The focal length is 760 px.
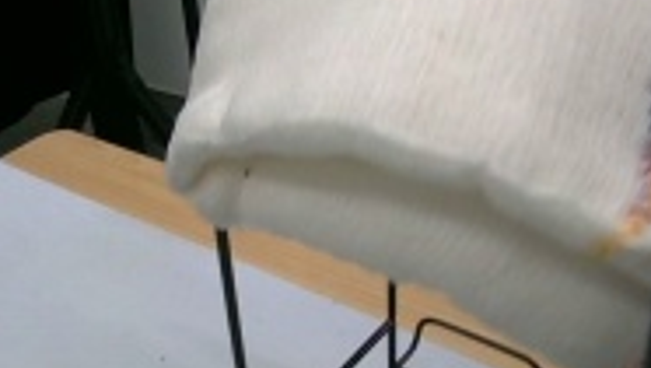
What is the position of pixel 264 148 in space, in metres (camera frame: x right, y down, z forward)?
(-0.013, -0.007, 0.157)

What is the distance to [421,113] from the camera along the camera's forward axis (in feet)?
0.446

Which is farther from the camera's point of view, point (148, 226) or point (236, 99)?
point (148, 226)

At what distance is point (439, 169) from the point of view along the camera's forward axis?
13.5 centimetres

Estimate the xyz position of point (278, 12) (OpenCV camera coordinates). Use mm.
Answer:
(-10, -35, 161)

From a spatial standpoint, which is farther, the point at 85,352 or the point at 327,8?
the point at 85,352

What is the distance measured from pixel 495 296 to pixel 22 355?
383 millimetres

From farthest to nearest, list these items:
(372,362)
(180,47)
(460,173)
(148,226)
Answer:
(180,47)
(148,226)
(372,362)
(460,173)

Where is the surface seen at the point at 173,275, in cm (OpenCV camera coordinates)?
(-10.5, 6.2, 51.0)

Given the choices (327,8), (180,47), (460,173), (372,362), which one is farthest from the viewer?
(180,47)

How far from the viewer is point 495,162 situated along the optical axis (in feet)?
0.428

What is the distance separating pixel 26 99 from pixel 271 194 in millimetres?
1709

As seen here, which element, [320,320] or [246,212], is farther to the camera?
[320,320]

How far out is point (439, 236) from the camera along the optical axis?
0.144 meters

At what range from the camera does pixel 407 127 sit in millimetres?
136

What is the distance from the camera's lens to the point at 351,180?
152 millimetres

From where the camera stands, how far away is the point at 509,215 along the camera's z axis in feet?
0.443

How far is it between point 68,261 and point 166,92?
1.414 metres

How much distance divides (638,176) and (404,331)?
0.355 metres

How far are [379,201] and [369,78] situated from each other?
2.4 centimetres

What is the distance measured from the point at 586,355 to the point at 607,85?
0.046m

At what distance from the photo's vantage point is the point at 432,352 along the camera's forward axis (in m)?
0.439

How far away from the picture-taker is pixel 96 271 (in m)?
0.516
